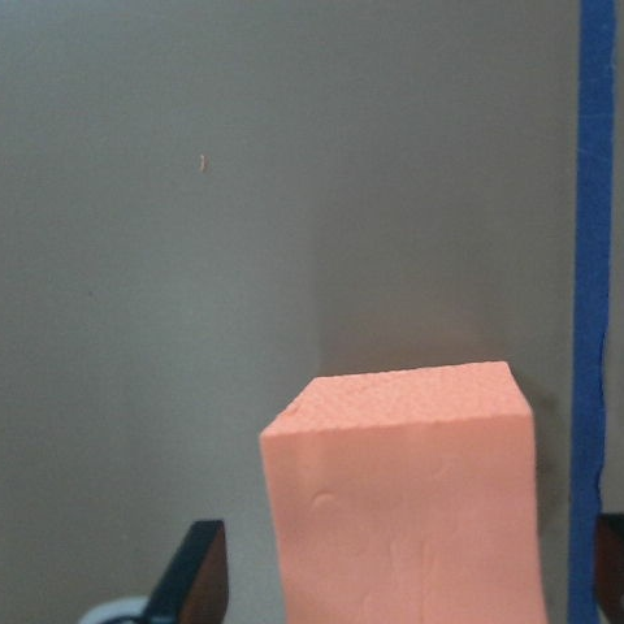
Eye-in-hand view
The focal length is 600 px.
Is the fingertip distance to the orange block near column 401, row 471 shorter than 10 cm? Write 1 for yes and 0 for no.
1
